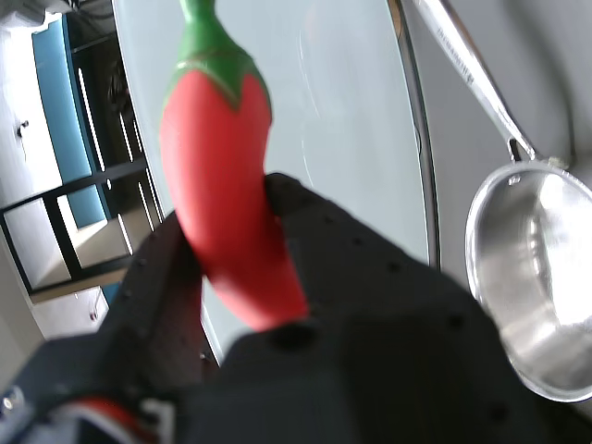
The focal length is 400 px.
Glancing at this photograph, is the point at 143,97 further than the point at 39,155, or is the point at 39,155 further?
the point at 39,155

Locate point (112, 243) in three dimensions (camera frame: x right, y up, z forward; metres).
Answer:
(-1.298, -0.142, 2.756)

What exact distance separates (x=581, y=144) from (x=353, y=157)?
317mm

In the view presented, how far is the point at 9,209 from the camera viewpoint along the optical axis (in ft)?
7.603

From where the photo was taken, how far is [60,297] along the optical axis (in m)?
2.603

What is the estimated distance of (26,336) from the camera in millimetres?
2343

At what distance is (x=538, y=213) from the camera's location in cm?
34.1

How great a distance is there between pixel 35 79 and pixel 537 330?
312.6 cm

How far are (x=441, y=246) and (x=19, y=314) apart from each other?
289.3cm

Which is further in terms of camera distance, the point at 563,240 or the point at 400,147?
the point at 400,147

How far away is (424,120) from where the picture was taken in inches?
20.10

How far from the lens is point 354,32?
0.467m

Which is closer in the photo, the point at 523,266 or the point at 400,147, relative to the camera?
the point at 523,266

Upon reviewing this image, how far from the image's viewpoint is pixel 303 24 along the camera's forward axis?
1.483 feet

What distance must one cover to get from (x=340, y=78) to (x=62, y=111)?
2.672m

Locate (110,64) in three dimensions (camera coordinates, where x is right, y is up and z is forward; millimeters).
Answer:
(-1281, 1170, 2475)

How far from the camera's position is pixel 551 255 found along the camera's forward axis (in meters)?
0.338
